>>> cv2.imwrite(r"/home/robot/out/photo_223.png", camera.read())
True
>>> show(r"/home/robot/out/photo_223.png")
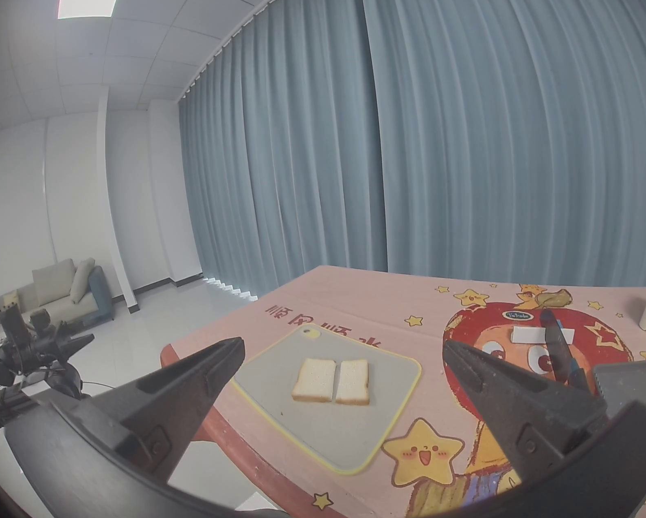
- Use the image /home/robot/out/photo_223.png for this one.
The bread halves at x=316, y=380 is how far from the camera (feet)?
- ~0.9ft.
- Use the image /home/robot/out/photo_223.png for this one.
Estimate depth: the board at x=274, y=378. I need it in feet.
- ~1.0ft.
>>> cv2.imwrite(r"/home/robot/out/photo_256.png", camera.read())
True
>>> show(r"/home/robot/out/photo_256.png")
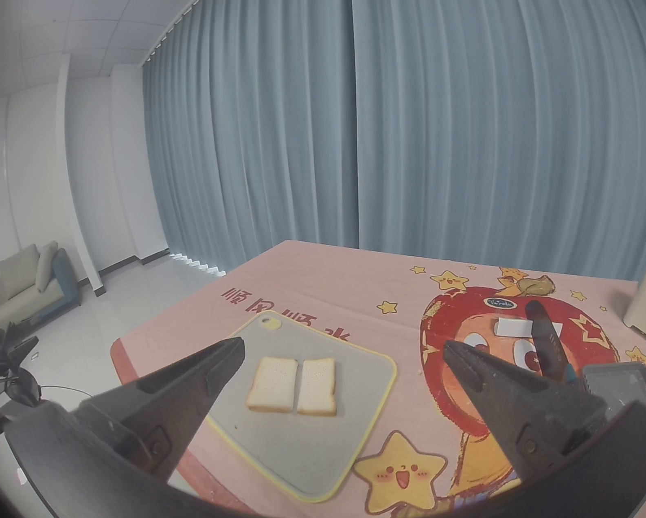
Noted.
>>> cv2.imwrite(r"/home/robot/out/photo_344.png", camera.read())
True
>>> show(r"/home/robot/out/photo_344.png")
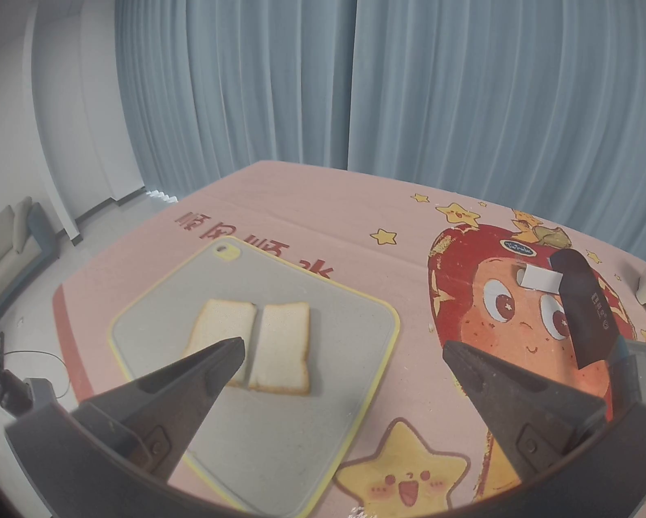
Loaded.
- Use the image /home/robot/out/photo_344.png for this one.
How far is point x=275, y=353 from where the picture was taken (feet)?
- ~0.5ft.
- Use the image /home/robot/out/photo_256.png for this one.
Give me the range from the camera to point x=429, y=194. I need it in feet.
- ~3.0ft.
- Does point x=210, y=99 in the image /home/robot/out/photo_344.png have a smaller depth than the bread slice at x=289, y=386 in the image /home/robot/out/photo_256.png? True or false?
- False.
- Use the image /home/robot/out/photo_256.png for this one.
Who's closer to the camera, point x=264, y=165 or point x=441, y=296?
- Point x=441, y=296.
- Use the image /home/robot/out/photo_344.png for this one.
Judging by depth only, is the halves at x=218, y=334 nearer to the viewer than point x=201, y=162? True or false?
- True.
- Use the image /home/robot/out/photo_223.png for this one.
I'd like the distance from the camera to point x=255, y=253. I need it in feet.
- ~6.8ft.
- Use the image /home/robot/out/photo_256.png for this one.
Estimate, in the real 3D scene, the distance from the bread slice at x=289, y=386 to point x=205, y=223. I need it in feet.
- ~7.0ft.
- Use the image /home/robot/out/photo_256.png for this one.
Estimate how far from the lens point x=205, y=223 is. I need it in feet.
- ~6.5ft.
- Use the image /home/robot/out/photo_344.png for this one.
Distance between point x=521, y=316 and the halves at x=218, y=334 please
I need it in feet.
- ~1.0ft.
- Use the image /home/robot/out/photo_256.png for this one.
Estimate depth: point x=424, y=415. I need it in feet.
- ~0.6ft.
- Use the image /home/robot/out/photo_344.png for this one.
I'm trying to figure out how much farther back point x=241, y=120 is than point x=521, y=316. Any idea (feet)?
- ~3.1ft.
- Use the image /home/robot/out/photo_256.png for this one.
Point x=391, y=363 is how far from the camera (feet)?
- ~0.9ft.
